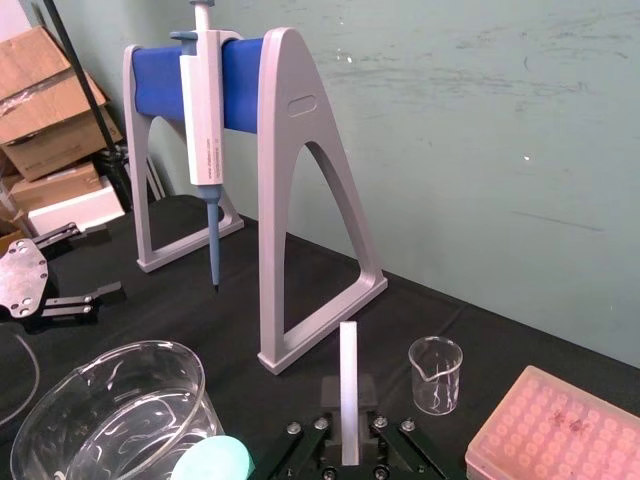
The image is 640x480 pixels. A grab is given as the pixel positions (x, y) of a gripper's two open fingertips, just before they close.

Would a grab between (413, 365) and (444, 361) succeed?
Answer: No

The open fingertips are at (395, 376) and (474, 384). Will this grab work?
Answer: Yes

